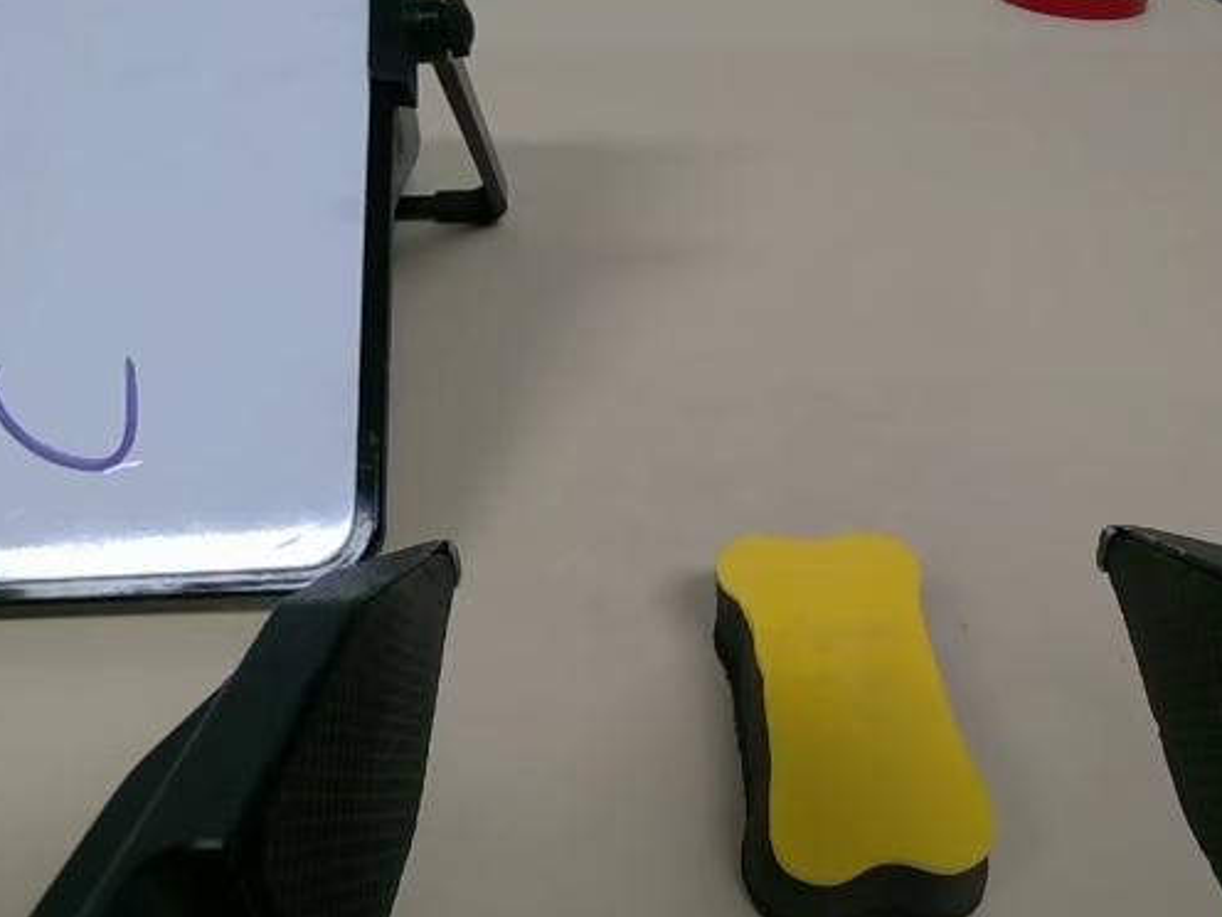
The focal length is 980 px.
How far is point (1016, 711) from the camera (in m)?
0.188
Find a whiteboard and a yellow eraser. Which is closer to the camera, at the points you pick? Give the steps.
Whiteboard: pixel (139, 89), depth ≈ 21.7 cm
Yellow eraser: pixel (868, 804), depth ≈ 14.9 cm
Compare the depths: 14.9 < 21.7
Answer: yellow eraser
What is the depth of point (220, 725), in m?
0.065
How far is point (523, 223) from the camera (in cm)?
32.8
